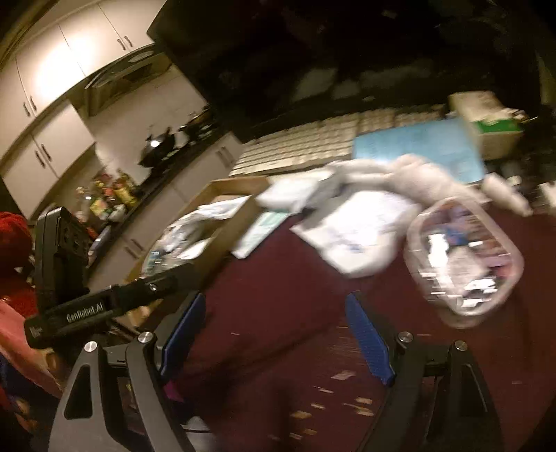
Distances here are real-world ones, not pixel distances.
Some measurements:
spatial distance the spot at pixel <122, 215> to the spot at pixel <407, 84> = 128.9 cm
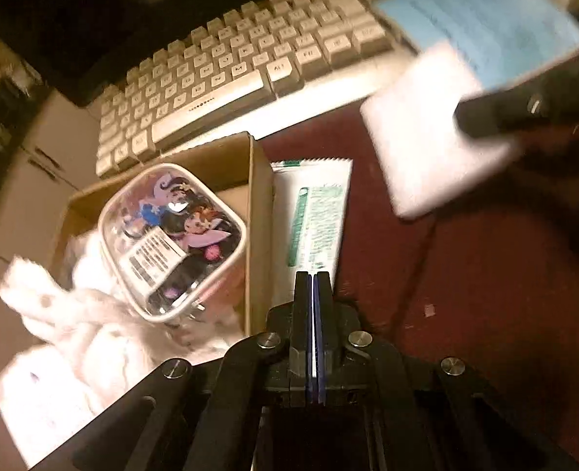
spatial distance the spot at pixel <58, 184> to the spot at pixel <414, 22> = 116.6 cm
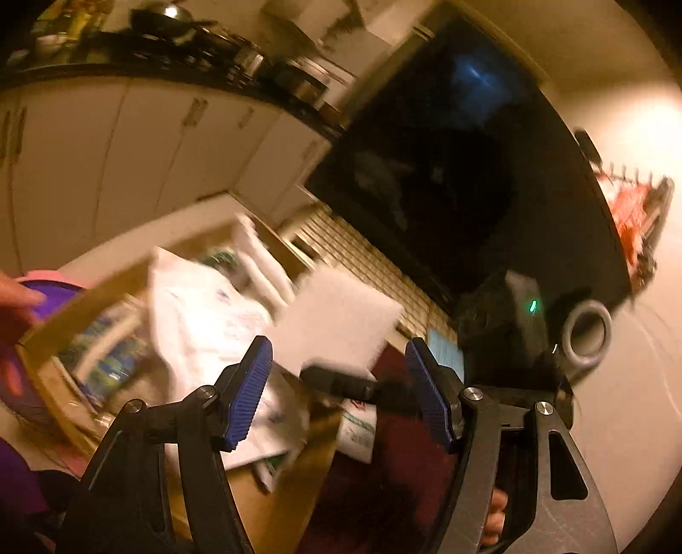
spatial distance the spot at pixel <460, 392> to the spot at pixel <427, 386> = 1.4 cm
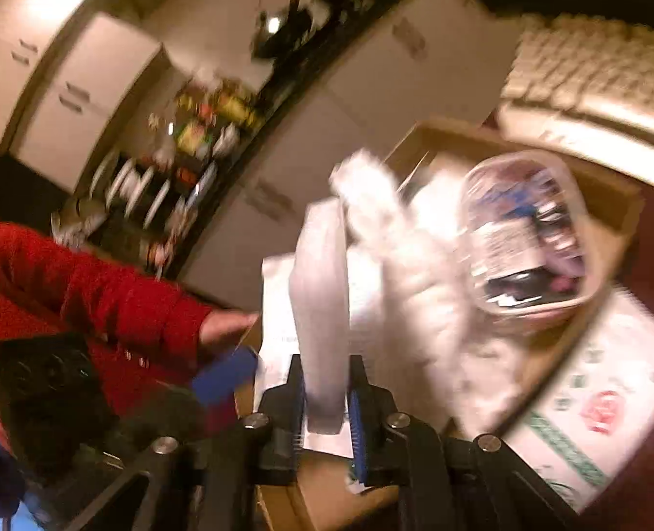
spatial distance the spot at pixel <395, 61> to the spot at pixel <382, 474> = 113.0 cm
